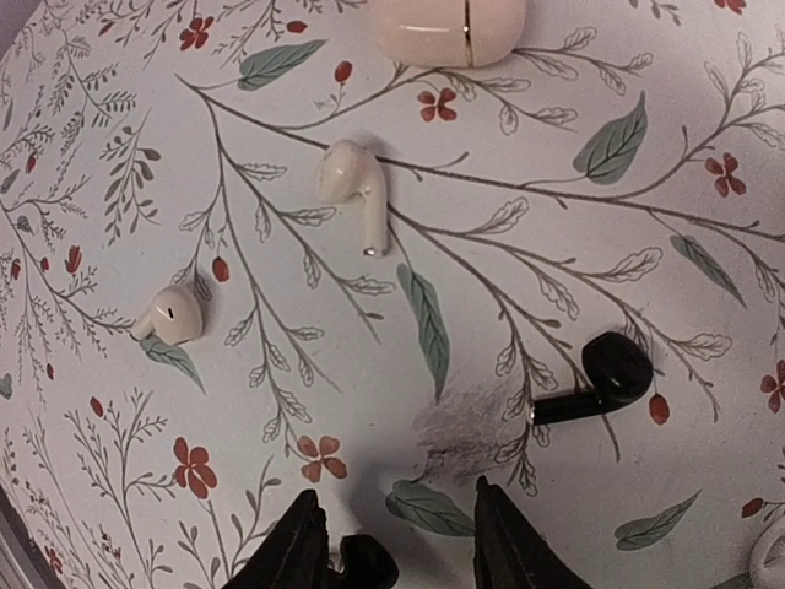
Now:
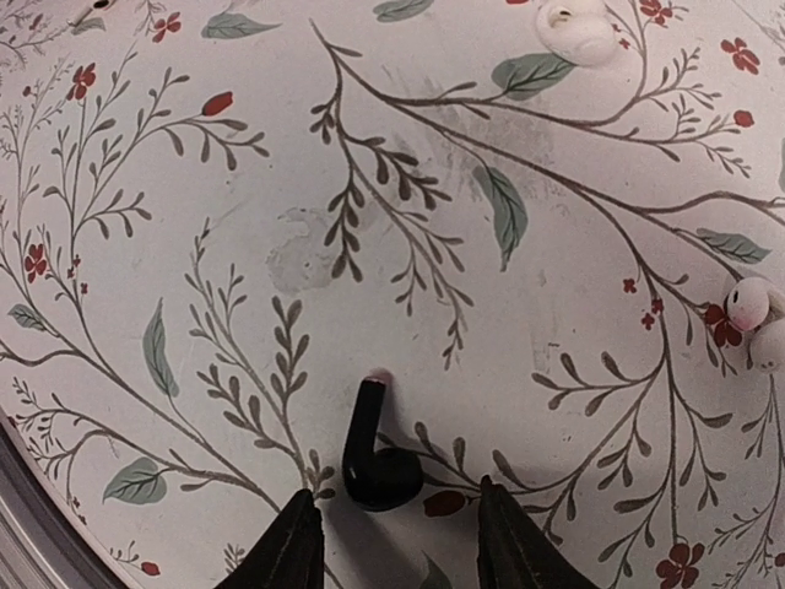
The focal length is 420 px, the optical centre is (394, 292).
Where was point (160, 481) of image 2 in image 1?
out of view
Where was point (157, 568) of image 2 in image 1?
out of view
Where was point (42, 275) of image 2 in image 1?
out of view
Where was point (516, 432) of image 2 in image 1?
out of view
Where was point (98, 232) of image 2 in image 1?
out of view
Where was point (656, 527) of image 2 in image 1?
out of view
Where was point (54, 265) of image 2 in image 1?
out of view
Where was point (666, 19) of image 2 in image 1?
out of view
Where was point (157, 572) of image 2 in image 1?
out of view
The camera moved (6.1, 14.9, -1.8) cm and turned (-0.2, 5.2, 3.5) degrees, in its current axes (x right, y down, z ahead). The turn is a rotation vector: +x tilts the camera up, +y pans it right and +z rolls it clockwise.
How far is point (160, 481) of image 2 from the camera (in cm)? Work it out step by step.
Same point in image 1: out of view, so can't triangulate
Depth ≈ 10.6 cm
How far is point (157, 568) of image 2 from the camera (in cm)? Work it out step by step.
Same point in image 1: out of view, so can't triangulate
Depth ≈ 10.4 cm
